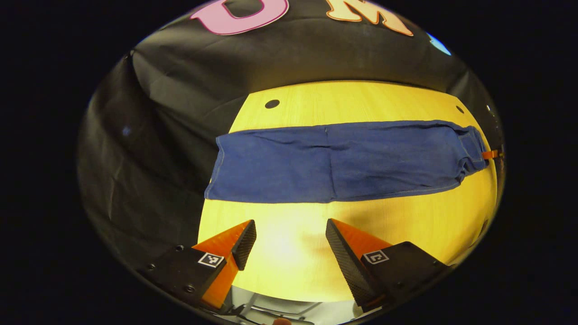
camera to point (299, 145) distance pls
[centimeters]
28 centimeters.
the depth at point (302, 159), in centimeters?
27 centimeters.
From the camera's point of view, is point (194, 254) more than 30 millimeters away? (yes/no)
Yes.
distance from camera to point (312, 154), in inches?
10 inches.
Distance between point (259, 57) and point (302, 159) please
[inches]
13 inches.
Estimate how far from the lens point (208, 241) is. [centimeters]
8 centimeters.
